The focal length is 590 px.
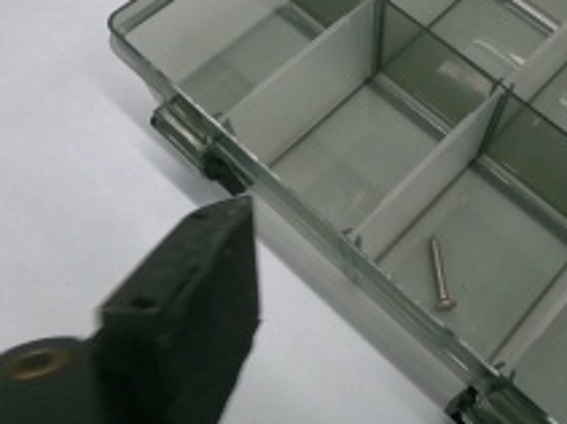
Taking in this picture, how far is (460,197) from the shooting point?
0.186 m

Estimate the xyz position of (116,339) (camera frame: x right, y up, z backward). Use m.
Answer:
(-0.017, -0.014, -0.067)

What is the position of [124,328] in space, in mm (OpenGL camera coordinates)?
(-16, -12, -67)

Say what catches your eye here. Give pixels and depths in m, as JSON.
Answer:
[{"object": "box", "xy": [442, 275], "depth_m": 0.176}]

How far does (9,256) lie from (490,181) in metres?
0.153

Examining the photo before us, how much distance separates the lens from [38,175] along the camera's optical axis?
208mm

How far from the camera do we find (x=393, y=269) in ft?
0.590

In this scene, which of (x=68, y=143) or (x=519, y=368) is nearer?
(x=519, y=368)

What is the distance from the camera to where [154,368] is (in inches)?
2.64

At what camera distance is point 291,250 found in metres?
0.188

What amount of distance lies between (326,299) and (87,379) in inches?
4.70

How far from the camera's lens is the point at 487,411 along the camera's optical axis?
135 millimetres

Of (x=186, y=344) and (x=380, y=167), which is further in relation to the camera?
(x=380, y=167)

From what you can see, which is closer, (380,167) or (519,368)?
(519,368)

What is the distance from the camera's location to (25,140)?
214 millimetres

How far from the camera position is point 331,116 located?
7.97 inches

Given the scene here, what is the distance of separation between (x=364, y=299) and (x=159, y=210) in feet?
0.235
